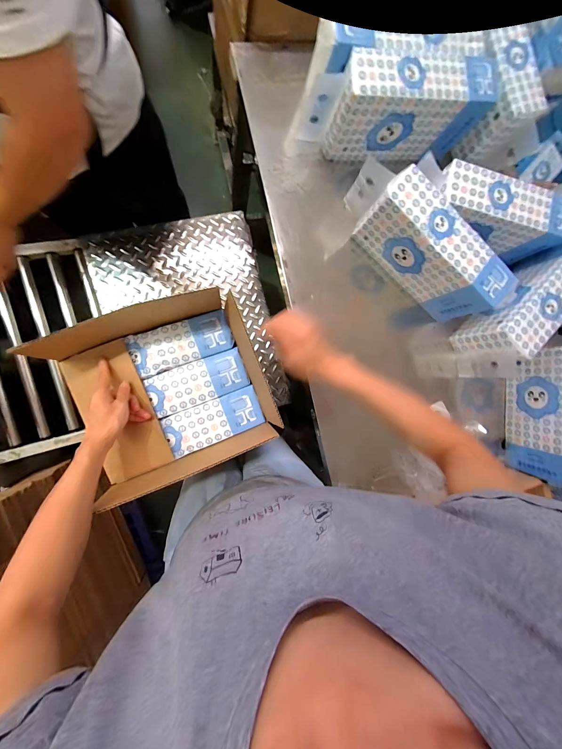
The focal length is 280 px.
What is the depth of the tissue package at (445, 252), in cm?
64.0
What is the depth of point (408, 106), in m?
0.569
